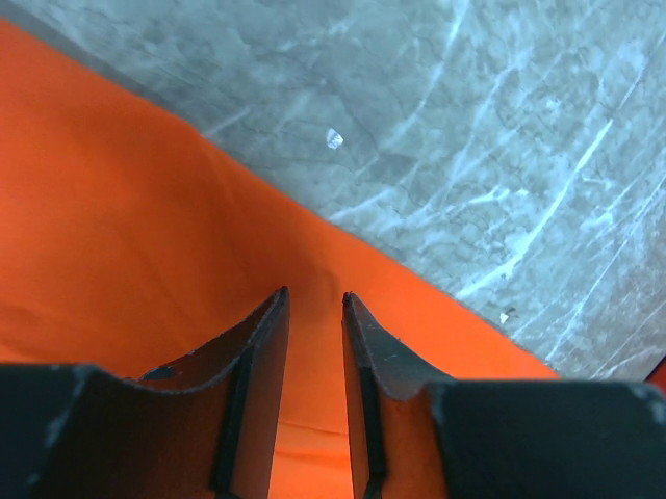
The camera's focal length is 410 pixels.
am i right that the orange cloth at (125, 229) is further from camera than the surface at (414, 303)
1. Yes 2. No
2

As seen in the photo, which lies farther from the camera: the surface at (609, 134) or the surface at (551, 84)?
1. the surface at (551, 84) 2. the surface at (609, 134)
2

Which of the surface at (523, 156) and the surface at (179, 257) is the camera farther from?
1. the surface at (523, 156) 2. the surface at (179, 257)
1

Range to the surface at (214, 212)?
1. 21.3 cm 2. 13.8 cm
2

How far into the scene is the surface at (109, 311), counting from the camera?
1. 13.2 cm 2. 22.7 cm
1

